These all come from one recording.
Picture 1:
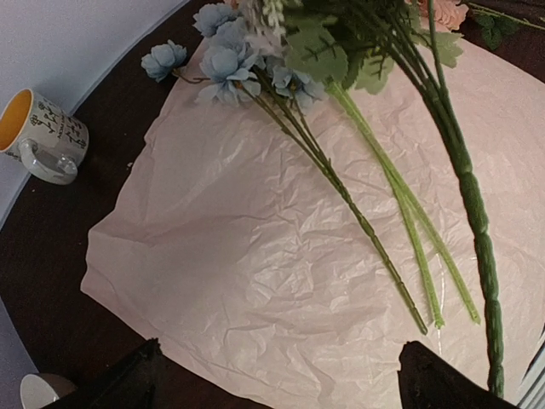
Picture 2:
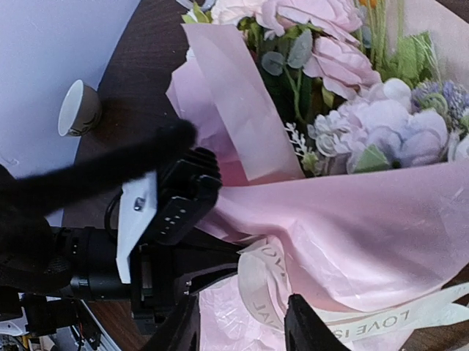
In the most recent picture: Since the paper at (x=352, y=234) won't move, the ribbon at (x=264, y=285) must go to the right in the image to meet it.
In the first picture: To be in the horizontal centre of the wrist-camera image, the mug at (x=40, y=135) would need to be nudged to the right.
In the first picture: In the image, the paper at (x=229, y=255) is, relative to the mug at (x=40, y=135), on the right.
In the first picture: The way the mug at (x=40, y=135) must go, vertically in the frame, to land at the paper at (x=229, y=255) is down.
